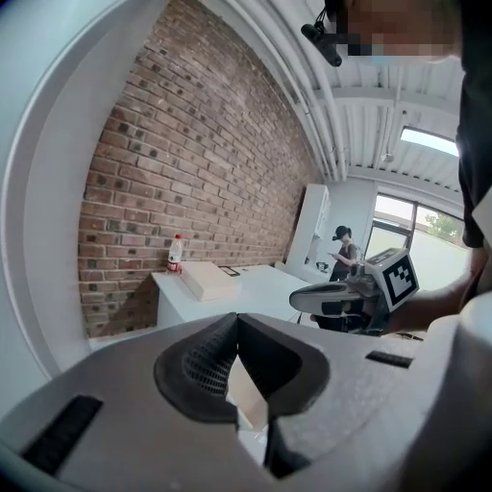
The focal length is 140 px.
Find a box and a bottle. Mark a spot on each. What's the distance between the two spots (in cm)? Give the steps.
Box: pixel (203, 277), depth ≈ 72.2 cm
Bottle: pixel (175, 257), depth ≈ 72.8 cm
Offset in the image plane ≈ 18.2 cm
Depth offset = 72.8 - 72.2 = 0.6 cm
Total distance = √(offset in the image plane² + depth offset²) = √(18.2² + 0.6²) = 18.2 cm
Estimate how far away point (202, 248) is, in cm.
94.0
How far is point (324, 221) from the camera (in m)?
2.282
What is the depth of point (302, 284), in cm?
123.5
